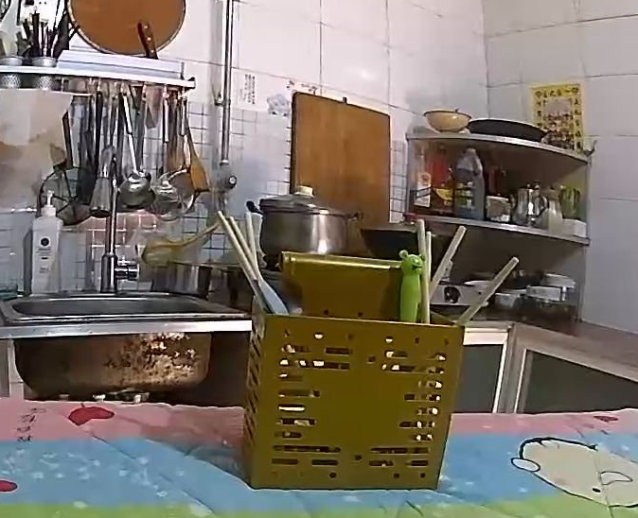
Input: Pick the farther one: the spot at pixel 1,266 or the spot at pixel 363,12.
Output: the spot at pixel 363,12
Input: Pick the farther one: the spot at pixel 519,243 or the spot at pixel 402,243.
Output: the spot at pixel 519,243
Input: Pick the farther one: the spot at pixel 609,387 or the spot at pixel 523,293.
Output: the spot at pixel 523,293
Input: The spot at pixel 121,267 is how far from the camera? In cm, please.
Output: approx. 160 centimetres
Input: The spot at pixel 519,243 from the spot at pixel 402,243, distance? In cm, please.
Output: approx. 91 centimetres
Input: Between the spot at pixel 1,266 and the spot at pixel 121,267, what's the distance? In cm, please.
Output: approx. 34 centimetres
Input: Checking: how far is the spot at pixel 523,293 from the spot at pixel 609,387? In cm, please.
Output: approx. 62 centimetres
